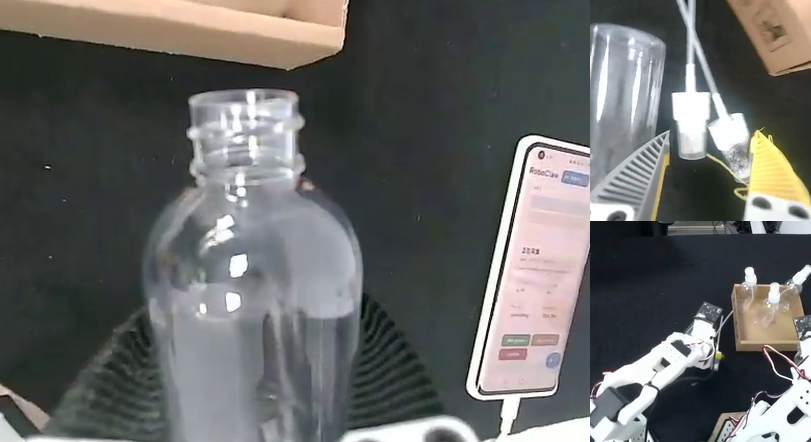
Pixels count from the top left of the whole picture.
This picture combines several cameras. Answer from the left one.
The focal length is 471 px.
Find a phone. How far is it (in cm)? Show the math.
Pixel: (540, 270)
Edge pixels: (506, 397), (566, 142)
Size in pixels = sqrt((566 - 506)**2 + (397 - 142)**2) = 262 px
True size ~ 16.0 cm
Distance = focal length * true size / size in pixels = 471 * 16.0 / 262 = 28.8 cm
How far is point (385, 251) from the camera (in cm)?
25.1
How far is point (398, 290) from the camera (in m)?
0.258
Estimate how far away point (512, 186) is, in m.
0.270
